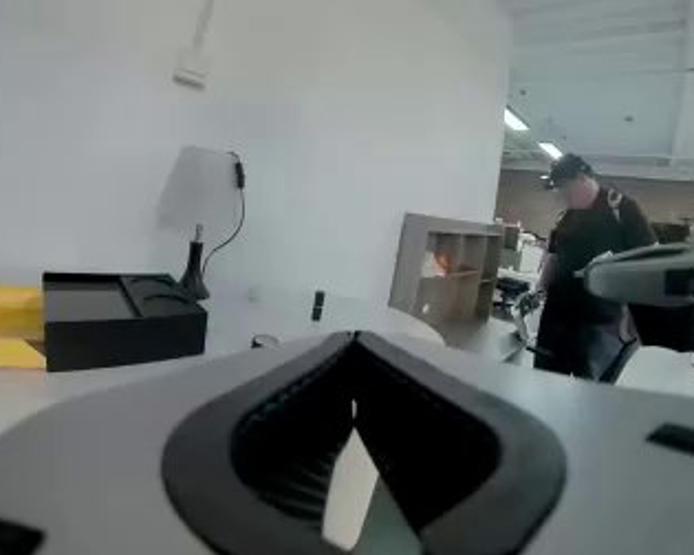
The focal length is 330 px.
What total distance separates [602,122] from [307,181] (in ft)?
14.087

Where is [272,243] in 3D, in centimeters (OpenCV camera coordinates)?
(-24.4, -10.5, 107.4)

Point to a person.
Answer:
[582, 256]

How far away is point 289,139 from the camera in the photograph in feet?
3.272

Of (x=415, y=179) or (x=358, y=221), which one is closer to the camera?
(x=358, y=221)

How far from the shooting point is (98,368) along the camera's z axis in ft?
1.471

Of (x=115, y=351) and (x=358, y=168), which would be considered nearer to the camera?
(x=115, y=351)

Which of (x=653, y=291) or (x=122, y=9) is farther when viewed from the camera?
(x=122, y=9)

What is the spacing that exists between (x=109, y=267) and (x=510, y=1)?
2.724 meters

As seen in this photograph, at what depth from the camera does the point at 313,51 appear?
3.085 ft

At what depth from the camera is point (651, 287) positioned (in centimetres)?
18.3

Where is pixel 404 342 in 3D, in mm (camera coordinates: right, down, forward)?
(19, 22, 113)

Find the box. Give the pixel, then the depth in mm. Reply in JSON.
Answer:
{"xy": [120, 318], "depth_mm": 457}

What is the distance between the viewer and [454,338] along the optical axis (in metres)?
1.732

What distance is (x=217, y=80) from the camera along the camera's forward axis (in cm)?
78.6

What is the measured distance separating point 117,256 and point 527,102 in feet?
13.740

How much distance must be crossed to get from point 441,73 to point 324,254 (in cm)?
108.8

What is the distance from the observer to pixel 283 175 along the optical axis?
1.023 m

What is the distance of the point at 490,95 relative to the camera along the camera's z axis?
1.760m
